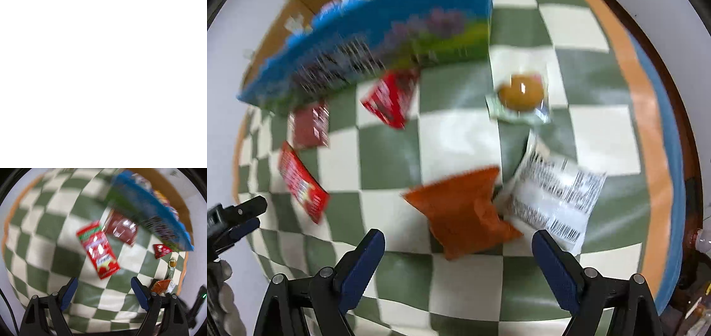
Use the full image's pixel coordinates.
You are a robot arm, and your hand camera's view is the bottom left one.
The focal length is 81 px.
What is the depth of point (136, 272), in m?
0.20
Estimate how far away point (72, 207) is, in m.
0.15
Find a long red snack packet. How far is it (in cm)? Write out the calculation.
Position in the image: (98, 251)
Edges: (86, 225), (112, 274)
Size in pixels = √((112 - 86)² + (274 - 225)²) = 55 px
Physical size ≈ 12.7 cm
Depth = focal length × physical size / size in pixels = 81 × 12.7 / 55 = 18.7 cm
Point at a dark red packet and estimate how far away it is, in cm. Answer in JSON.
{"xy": [121, 230], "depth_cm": 18.0}
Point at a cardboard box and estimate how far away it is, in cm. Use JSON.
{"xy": [152, 210], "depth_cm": 12.2}
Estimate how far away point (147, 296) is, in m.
0.07
